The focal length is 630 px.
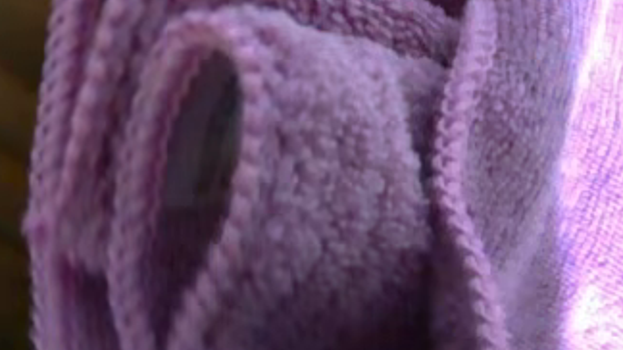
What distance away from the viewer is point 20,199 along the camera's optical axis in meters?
0.084

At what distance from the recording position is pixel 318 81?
68mm

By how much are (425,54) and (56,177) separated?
5.2cm

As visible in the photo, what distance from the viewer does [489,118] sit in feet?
0.296

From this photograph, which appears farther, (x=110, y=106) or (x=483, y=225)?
(x=483, y=225)

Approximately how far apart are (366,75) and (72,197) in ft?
0.119

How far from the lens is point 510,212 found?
3.77 inches

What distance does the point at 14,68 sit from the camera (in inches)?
3.17

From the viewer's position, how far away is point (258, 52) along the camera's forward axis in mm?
64

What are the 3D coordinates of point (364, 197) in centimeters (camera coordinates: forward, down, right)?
(7.1, 0.3, 0.6)

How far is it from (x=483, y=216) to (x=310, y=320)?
0.034 meters

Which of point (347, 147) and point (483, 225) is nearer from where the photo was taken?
point (347, 147)

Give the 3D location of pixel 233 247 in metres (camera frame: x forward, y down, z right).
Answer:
(0.063, 0.007, -0.008)

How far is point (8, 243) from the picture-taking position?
0.083 metres

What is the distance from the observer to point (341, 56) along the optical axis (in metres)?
0.072

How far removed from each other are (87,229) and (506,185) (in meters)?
0.060

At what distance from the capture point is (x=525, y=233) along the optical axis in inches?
3.91

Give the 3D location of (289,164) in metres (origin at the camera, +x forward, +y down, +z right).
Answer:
(0.065, -0.001, -0.002)

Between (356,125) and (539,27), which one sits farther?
(539,27)

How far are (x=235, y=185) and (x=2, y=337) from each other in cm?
4.7

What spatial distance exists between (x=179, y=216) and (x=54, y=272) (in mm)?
16
